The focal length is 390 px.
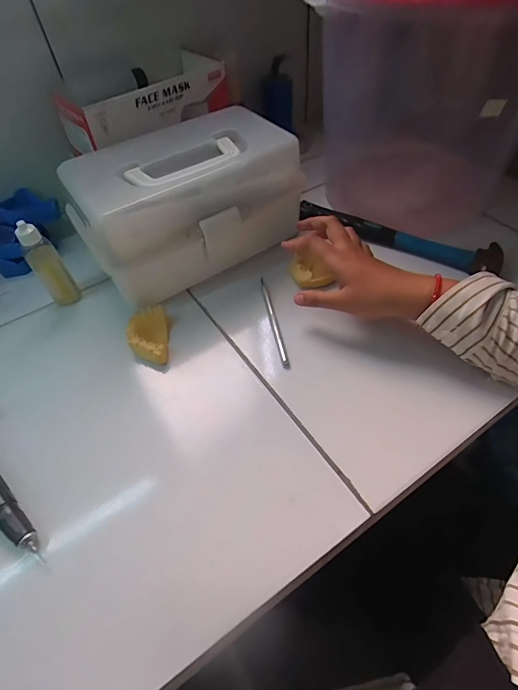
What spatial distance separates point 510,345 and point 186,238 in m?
0.328

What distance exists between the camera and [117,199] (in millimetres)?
385

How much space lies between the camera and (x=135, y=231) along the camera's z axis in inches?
15.57

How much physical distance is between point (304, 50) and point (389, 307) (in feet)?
1.781

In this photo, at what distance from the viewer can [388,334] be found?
400mm

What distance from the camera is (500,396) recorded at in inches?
14.31

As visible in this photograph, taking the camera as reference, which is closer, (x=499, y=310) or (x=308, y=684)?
(x=499, y=310)

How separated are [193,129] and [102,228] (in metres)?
0.187

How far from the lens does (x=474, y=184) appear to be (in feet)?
2.211

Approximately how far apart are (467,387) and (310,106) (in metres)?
0.616

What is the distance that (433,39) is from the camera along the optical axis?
41.2 cm

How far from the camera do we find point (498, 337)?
0.335 meters

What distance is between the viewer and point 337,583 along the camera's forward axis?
495 millimetres

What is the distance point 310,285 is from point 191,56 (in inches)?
14.28

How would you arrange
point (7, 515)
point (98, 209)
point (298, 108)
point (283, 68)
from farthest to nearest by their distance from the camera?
point (298, 108), point (283, 68), point (98, 209), point (7, 515)

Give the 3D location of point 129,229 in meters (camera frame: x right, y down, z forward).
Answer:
(-0.132, -0.118, 0.392)

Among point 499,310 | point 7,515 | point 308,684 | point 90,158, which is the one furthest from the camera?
point 308,684

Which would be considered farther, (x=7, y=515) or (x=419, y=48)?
(x=419, y=48)

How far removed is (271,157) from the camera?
44.3 cm

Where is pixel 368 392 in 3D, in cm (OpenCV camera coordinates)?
(11.3, 4.9, 39.6)

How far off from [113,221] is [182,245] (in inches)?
2.85

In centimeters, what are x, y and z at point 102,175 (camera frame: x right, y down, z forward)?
(-16.3, -17.8, 40.4)

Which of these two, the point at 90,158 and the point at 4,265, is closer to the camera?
the point at 90,158
